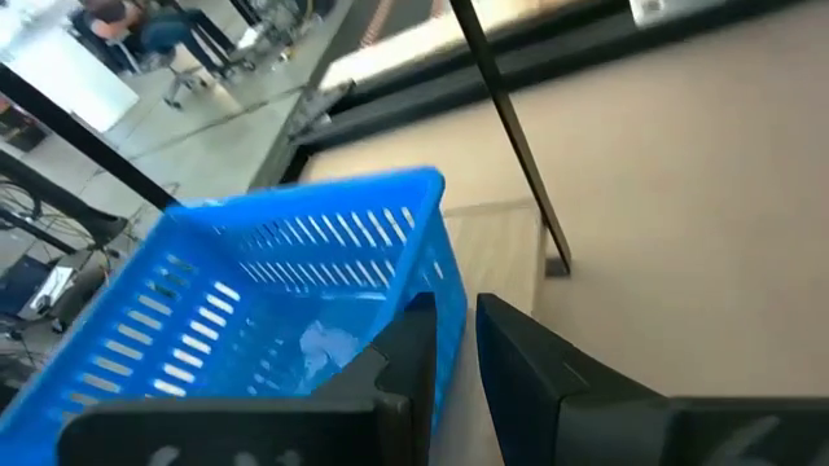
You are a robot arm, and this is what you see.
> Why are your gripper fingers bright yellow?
They aren't; they're black.
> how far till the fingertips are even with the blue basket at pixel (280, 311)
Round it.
10 centimetres.
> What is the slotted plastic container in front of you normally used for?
Holding or carrying items
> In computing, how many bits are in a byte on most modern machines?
Eight
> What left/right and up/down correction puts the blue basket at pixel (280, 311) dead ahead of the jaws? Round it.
8 centimetres to the left, 6 centimetres down.
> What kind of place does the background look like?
An indoor workspace or lab
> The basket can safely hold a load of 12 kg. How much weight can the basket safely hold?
12 kg
